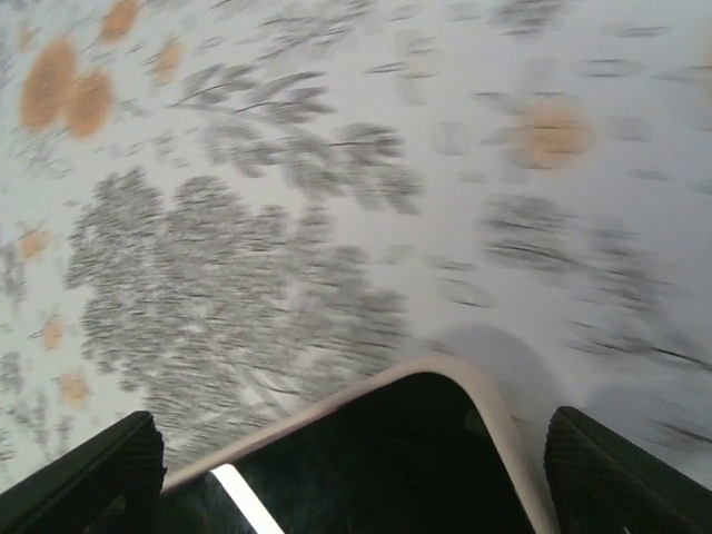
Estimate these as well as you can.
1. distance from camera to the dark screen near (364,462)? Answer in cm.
11.5 cm.
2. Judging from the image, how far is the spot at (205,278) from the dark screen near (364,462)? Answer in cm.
7.7 cm.
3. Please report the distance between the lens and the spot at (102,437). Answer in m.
0.079 m.
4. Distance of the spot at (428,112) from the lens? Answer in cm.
12.3 cm.
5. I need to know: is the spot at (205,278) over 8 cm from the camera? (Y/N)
Y.
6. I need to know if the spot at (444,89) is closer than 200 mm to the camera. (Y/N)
Y.
